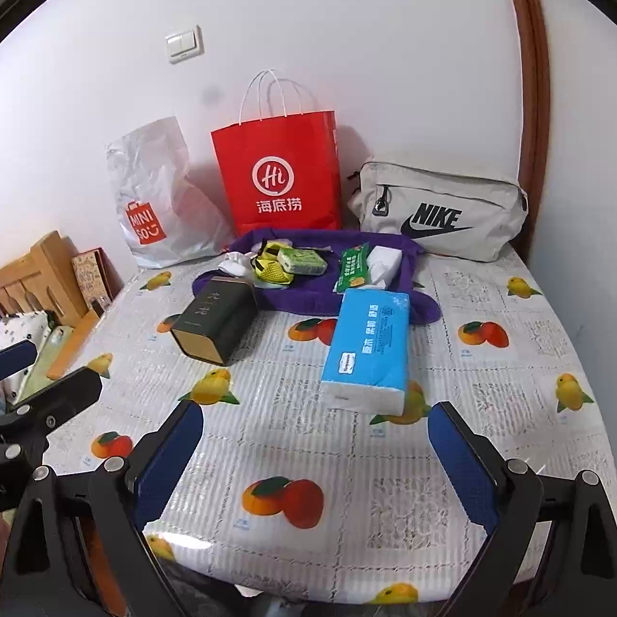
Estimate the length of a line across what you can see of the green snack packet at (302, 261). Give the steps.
Physical span ≈ 8.4 cm
Edge pixels: (278, 260), (326, 263)
Apparent span = √((326 − 278)² + (263 − 260)²) = 48 px
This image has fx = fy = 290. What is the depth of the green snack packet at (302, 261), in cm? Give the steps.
Distance from the camera = focal length × physical span / apparent span = 290 × 8.4 / 48 = 50.8 cm
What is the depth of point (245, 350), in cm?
41.5
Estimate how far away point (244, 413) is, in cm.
33.7
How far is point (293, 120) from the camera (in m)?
0.444
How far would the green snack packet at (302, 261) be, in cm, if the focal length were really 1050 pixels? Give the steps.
Distance from the camera = focal length × physical span / apparent span = 1050 × 8.4 / 48 = 183.8 cm
